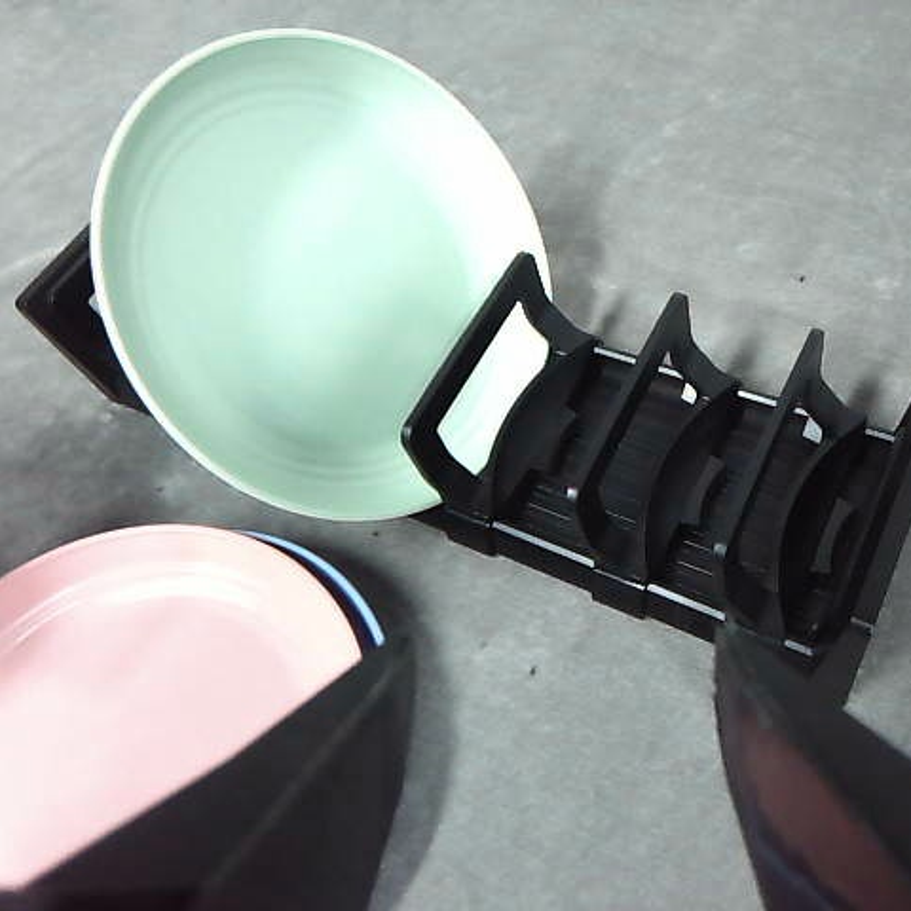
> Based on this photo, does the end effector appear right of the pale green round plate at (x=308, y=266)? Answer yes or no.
yes
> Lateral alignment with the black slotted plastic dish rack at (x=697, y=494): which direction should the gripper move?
right
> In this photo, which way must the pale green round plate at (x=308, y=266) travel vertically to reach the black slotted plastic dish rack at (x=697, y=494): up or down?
down
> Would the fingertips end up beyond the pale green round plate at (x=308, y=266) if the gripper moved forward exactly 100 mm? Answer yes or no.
no
